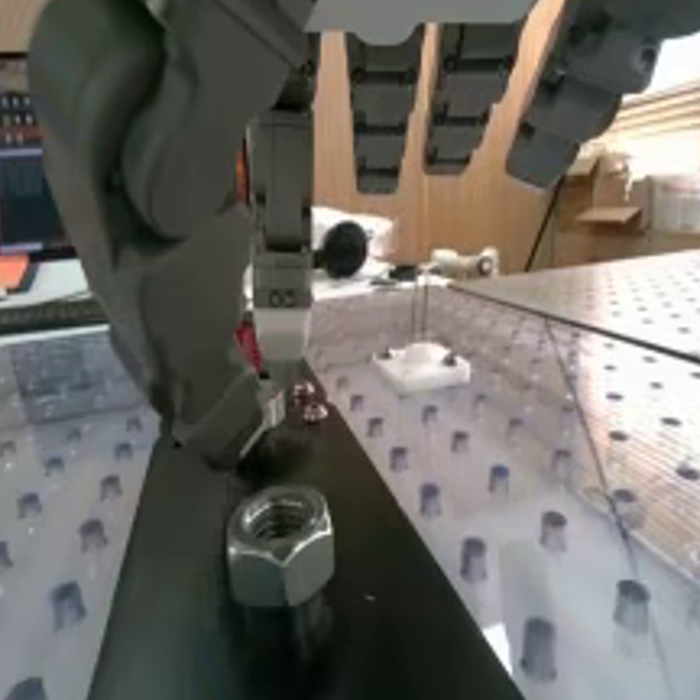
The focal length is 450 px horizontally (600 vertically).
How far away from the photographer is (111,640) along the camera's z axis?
85mm

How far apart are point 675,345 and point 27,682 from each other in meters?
0.29

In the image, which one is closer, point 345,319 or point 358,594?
point 358,594

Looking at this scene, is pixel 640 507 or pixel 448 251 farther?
pixel 448 251

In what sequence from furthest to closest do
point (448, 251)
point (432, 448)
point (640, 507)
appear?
point (448, 251) → point (432, 448) → point (640, 507)

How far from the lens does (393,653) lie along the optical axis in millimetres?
78

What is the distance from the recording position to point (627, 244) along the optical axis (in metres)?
2.60

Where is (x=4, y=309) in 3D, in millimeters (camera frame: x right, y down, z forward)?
(-682, -60, 883)

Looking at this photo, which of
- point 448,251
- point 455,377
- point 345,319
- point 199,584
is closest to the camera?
point 199,584

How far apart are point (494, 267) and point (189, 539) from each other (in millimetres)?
2818

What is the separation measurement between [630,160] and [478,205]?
0.98 meters

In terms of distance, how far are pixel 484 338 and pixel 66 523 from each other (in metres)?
0.22

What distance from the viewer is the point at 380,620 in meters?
0.08

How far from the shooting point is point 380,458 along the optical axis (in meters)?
0.16

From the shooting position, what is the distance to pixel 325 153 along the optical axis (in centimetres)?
253.6

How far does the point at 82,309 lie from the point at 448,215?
7.888 feet

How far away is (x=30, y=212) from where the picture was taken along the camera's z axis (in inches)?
36.57

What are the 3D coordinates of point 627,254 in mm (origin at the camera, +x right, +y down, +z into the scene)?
(1657, -430, 2602)

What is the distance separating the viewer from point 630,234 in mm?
2575

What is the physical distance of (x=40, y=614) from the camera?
4.17 inches

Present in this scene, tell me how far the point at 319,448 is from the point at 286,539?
7.1 centimetres

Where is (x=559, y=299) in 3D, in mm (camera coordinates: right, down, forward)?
(173, -31, 363)

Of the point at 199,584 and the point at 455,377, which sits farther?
the point at 455,377
